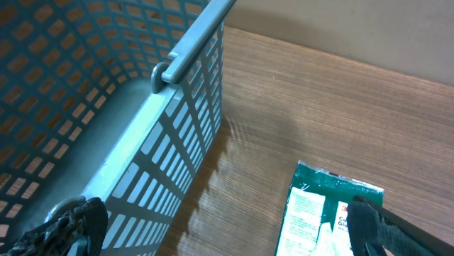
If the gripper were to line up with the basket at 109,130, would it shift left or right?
Left, no doubt.

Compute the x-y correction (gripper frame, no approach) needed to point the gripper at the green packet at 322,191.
Move 5.9 inches right and 7.0 inches down.

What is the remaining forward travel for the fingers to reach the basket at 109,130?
Roughly 11.9 inches.

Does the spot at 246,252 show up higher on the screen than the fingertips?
Nope.

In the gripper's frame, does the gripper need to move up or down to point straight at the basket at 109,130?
Move the gripper down.

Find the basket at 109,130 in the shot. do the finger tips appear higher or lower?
The finger tips are lower in the shot.

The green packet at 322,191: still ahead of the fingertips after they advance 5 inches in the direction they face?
Yep

